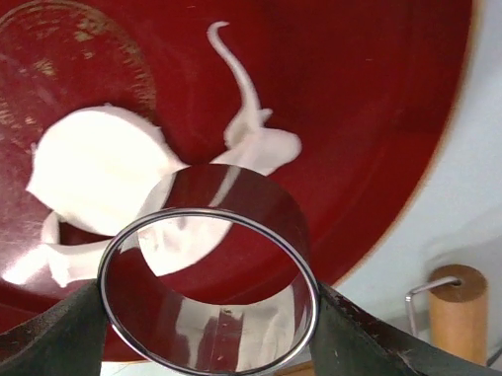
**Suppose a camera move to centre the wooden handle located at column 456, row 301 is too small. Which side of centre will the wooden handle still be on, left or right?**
right

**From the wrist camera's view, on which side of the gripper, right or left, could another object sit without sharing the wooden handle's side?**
left

